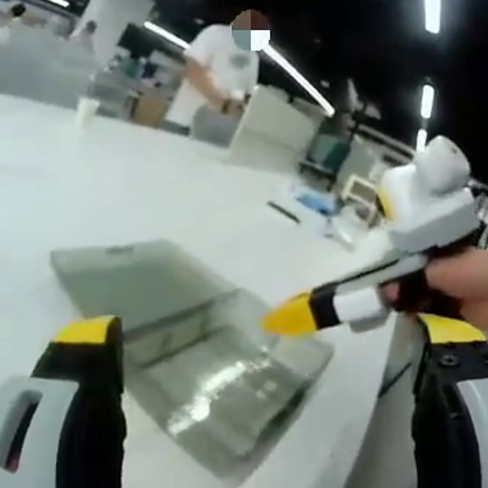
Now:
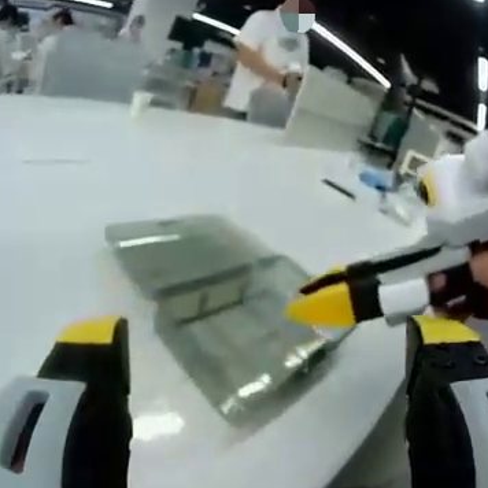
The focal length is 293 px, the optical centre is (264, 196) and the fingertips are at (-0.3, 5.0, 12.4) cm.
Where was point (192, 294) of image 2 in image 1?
[153, 333]
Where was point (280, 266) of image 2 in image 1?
[240, 300]
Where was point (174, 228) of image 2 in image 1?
[125, 256]
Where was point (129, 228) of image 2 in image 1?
[76, 254]
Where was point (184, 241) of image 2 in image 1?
[137, 273]
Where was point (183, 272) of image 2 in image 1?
[139, 308]
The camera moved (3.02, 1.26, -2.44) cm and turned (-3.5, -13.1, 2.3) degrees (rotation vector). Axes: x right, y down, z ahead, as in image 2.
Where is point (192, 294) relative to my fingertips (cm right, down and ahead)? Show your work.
In image 1: (153, 333)
Lens distortion: too large to triangulate
Depth by eye ≈ 24.5 cm
Right of the camera ≈ -6.4 cm
Down from the camera ≈ 8.7 cm
Offset = (right, down, depth) − fingertips = (-6.4, 8.7, 24.5) − (-0.3, 5.0, 12.4) = (-6.1, 3.7, 12.1) cm
Between the fingers? no
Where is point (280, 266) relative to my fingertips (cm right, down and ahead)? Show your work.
In image 1: (240, 300)
Lens distortion: small
With the camera's turn undone = (240, 300) rotated by (3.5, 13.1, -2.3) degrees = (311, 281)
Parallax in x = 311 − 280 = 31 px
Pixels from centre = 311 − 264 = 47 px
Depth = (focal length × move right − pixels from centre × move ahead) / parallax = (293 × 3.02 − 47 × (-2.44)) / 31 = (884.86 − (-114.68)) / 31 = 999.54 / 31 = 32.2 cm
Right of the camera ≈ 1.8 cm
Down from the camera ≈ 7.9 cm
Offset = (right, down, depth) − fingertips = (1.8, 7.9, 32.2) − (-0.3, 5.0, 12.4) = (2.1, 2.9, 19.8) cm
Between the fingers? no
